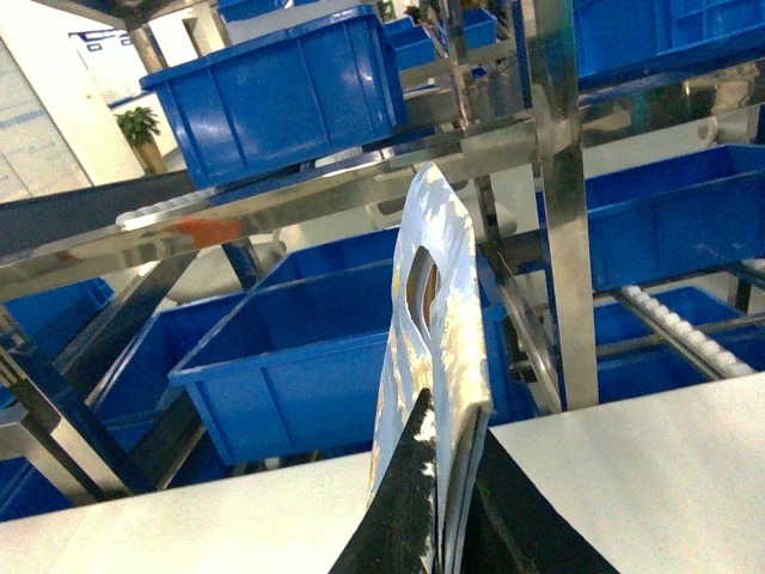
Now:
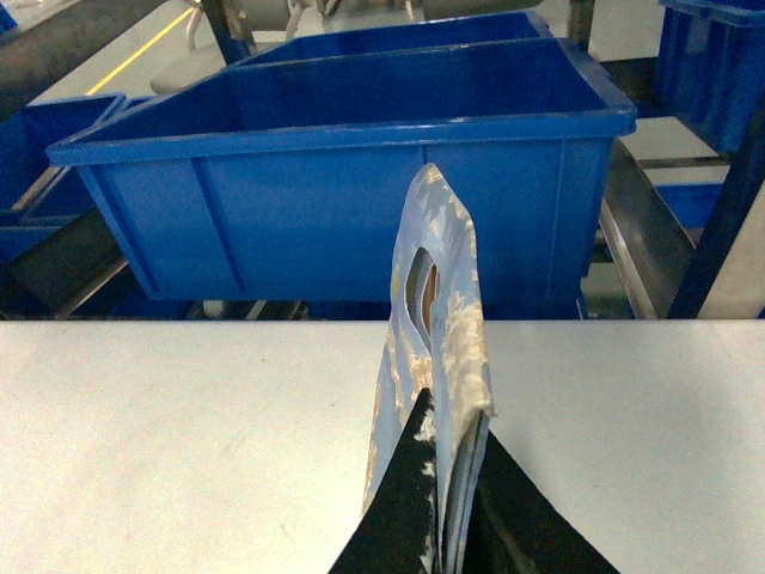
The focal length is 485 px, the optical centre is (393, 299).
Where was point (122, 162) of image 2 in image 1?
[216, 376]
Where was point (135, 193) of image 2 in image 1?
[222, 394]
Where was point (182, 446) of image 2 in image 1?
[281, 548]
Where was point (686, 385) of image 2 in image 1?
[568, 451]
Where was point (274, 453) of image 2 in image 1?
[340, 539]
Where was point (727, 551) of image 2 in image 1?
[593, 533]
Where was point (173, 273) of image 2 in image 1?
[245, 442]
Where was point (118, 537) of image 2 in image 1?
out of view
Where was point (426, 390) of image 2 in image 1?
on the gripper
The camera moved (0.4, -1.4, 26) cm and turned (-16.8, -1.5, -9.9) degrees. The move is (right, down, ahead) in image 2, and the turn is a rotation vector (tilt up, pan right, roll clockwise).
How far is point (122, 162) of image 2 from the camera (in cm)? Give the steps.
Same point in image 1: (216, 376)
Lens distortion: small
Corrected for the turn = (216, 376) rotated by (16.8, 1.5, 9.9) degrees = (231, 203)
Disparity in x = 231 − 122 = 109 px
Pixels from centre = 231 − 393 = -162 px
Depth = (focal length × move right − pixels from centre × move ahead) ÷ disparity = (485 × 0.4 − (-162) × 26) ÷ 109 = (194 − (-4212)) ÷ 109 = 4406 ÷ 109 = 40.4 cm
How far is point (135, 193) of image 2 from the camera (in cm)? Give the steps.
Same point in image 1: (222, 394)
Lens distortion: small
Corrected for the turn = (222, 394) rotated by (16.8, 1.5, 9.9) degrees = (236, 222)
Disparity in x = 236 − 135 = 101 px
Pixels from centre = 236 − 393 = -157 px
Depth = (focal length × move right − pixels from centre × move ahead) ÷ disparity = (485 × 0.4 − (-157) × 26) ÷ 101 = (194 − (-4082)) ÷ 101 = 4276 ÷ 101 = 42.3 cm
